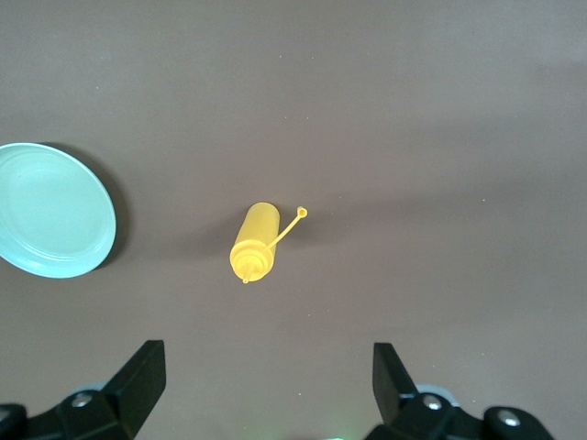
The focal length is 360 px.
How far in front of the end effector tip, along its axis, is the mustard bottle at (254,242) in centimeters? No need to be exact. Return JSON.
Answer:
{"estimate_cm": 22}
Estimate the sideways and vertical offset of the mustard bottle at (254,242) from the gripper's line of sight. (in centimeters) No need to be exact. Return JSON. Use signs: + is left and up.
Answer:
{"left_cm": 3, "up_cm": 1}
